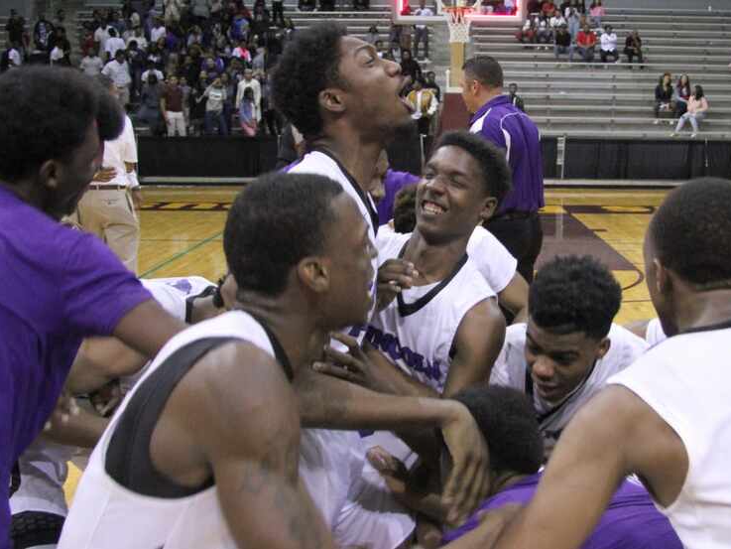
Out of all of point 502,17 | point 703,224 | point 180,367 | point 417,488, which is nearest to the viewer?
point 180,367

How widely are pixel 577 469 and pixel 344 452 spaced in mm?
607

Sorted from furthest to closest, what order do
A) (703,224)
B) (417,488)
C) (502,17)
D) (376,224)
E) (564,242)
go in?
(502,17)
(564,242)
(376,224)
(417,488)
(703,224)

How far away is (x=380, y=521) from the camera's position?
237 centimetres

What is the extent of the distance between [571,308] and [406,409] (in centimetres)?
75

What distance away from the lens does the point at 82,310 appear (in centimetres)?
175

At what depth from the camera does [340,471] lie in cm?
198

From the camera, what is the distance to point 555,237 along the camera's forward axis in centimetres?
1130

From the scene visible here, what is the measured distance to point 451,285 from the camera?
2671 millimetres

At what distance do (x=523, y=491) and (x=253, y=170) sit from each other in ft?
49.1

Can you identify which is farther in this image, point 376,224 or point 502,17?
point 502,17

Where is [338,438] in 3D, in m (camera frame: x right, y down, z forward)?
(-0.06, 0.37, 2.02)

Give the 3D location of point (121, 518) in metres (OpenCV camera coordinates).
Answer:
(-0.39, 0.39, 1.45)

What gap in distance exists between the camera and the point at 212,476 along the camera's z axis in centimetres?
141

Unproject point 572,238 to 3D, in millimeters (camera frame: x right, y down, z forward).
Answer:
(2619, -451, 11285)

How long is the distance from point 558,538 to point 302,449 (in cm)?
58

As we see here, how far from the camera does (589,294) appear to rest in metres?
2.52

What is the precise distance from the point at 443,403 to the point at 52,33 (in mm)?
20184

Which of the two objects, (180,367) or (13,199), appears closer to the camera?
(180,367)

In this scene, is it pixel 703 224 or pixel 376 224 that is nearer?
pixel 703 224

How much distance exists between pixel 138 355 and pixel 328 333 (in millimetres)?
786

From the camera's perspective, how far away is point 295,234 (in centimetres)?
160

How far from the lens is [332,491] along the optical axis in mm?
1908
